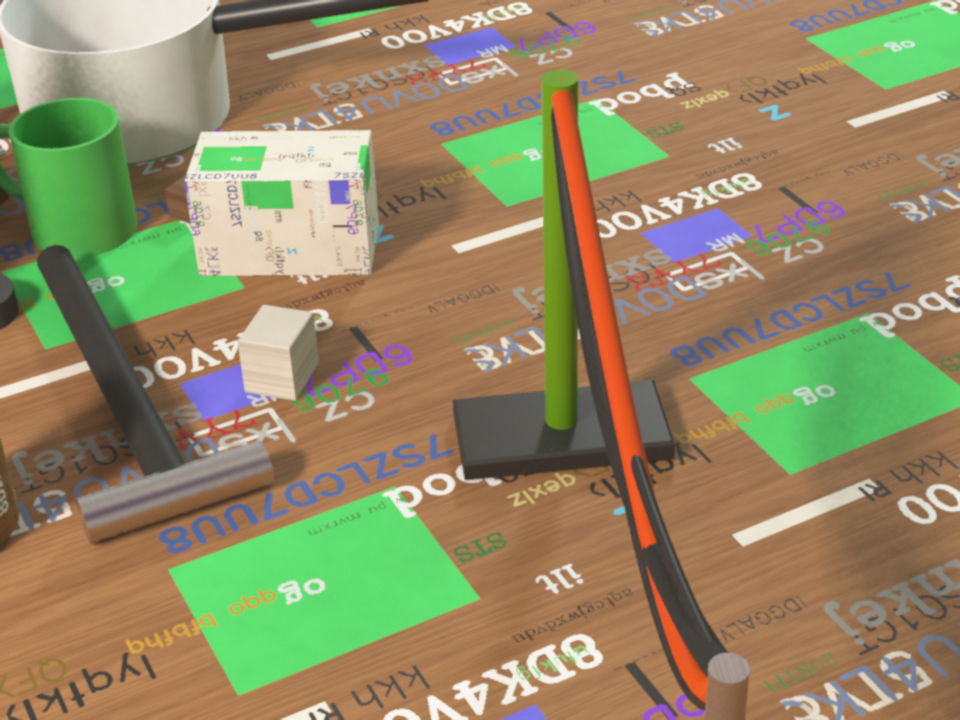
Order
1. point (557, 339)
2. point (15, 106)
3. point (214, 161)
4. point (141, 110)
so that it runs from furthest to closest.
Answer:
point (15, 106)
point (141, 110)
point (214, 161)
point (557, 339)

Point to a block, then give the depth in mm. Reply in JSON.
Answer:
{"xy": [278, 352], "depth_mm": 1054}

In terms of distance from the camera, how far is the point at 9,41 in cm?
128.9

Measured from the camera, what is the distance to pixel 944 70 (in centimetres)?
139.7

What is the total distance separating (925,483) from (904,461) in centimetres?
2.2

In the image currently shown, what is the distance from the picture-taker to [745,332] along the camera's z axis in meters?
1.117

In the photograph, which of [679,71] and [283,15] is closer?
[283,15]

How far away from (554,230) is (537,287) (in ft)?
0.757

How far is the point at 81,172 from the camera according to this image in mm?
1177

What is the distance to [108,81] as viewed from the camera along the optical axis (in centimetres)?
127.5

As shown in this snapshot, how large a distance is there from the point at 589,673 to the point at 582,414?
19.5 centimetres

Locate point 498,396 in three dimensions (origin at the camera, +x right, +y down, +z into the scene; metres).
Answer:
(0.011, 0.022, 1.047)

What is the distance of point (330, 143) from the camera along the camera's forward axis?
117.7cm

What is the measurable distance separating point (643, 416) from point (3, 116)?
2.118ft

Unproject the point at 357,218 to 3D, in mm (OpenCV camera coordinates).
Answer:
(-83, -96, 1157)

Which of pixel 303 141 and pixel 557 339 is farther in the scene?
pixel 303 141

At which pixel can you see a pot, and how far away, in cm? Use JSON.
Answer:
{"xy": [149, 76], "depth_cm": 128.3}

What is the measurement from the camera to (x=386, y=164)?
4.282 ft

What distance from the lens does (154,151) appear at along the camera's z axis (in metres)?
1.321
